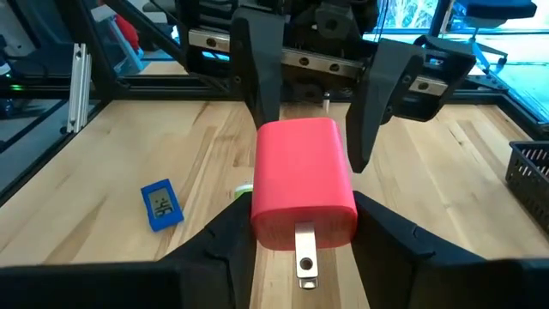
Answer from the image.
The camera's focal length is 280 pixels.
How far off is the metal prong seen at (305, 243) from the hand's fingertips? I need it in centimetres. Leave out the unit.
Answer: 3.7
